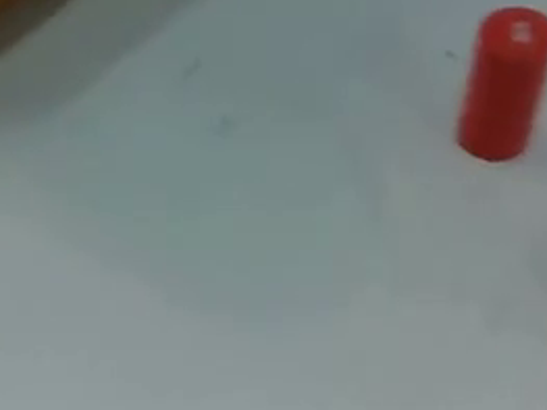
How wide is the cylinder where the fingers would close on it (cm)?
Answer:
2.7 centimeters
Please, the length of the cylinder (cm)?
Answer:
6.4 centimeters
